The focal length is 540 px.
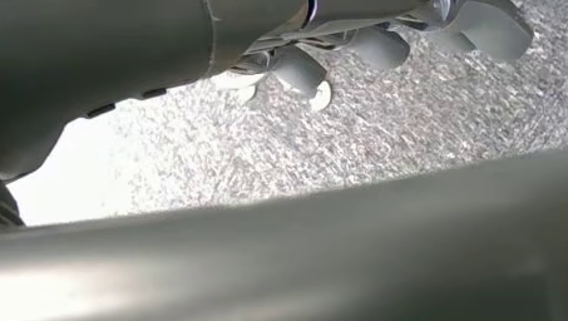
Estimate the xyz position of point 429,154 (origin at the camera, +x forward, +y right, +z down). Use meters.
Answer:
(0.762, 0.211, -0.008)

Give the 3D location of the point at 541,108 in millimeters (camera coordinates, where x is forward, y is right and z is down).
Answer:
(628, 316, -65)

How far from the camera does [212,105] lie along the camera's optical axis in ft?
3.891

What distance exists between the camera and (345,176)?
90.4cm

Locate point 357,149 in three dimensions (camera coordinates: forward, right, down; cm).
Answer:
(88.0, 12.3, -1.7)

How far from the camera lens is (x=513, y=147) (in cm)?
65.3

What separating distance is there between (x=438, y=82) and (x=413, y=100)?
0.169 ft

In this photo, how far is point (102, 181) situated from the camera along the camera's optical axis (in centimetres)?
147.1

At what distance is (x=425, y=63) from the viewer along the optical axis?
0.773 metres

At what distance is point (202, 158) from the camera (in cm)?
119.8

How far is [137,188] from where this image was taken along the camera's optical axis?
1359 millimetres

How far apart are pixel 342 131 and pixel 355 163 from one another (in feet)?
0.202

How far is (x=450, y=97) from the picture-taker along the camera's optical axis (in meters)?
0.736

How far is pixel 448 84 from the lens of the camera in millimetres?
739
